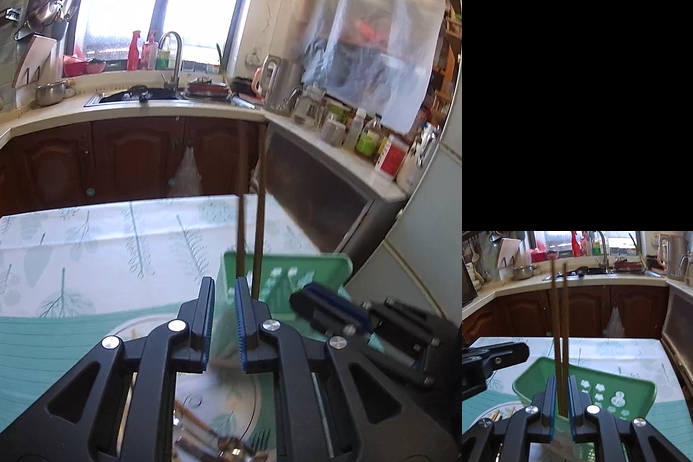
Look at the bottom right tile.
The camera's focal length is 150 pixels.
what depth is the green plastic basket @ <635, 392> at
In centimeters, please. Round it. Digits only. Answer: 13
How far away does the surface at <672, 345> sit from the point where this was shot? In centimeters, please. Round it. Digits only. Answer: 72
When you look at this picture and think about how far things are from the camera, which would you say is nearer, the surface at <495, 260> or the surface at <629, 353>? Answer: surface at <629, 353>
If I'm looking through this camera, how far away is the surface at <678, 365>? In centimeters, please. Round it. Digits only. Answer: 61
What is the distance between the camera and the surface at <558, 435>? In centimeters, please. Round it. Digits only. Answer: 12
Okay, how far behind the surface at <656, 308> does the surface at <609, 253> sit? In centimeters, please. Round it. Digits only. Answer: 31
